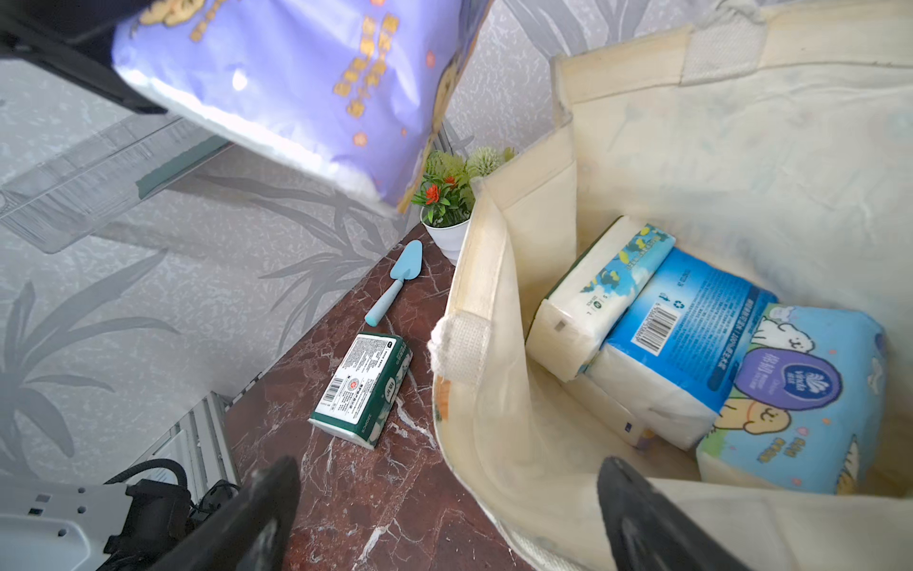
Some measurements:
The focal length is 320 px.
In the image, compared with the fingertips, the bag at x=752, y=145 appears higher.
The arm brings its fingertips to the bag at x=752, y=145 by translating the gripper 8.5 inches to the right, 2.8 inches up and 7.2 inches forward.
